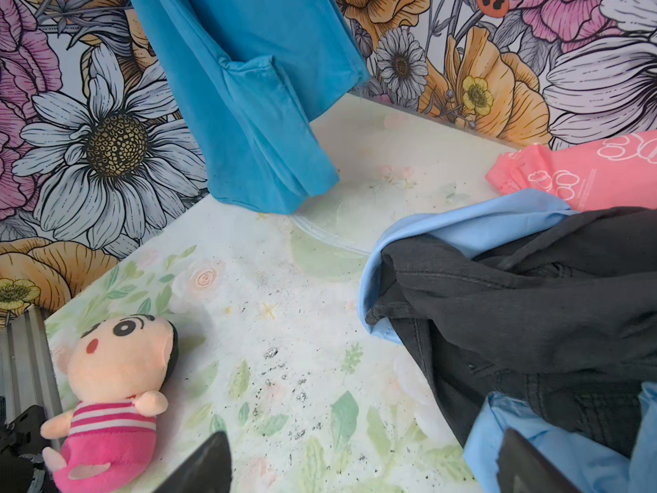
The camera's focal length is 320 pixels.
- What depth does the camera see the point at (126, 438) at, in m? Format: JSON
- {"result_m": 0.336}
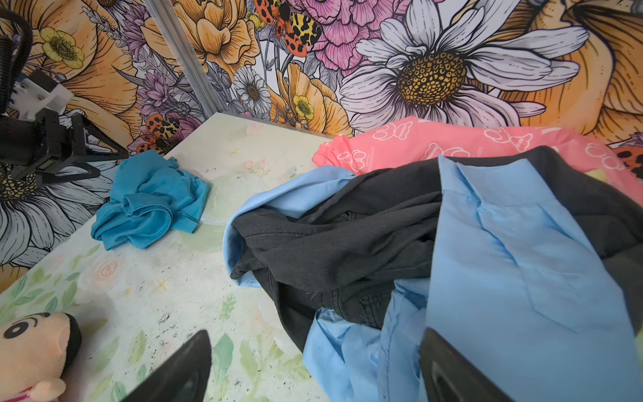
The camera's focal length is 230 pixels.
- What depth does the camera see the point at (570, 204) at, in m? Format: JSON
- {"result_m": 0.220}
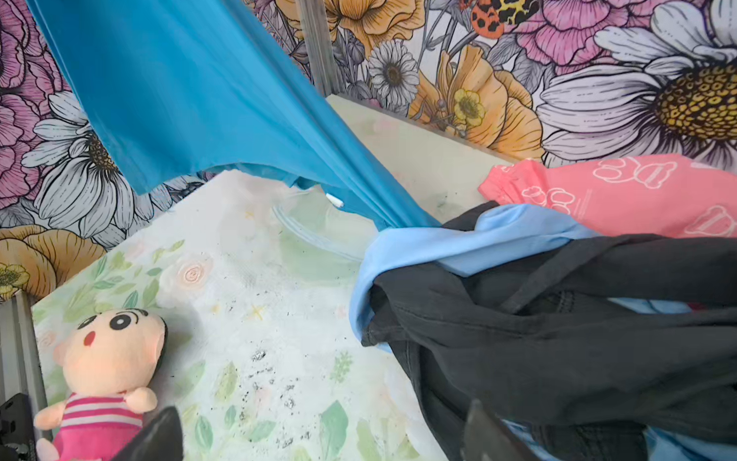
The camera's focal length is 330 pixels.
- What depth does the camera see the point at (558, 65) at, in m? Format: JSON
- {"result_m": 0.467}
